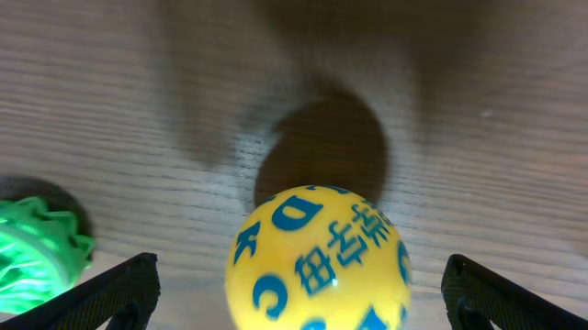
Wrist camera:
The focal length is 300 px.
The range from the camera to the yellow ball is 0.081 metres.
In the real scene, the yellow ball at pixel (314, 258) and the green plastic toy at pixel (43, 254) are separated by 0.118 metres, point to point.
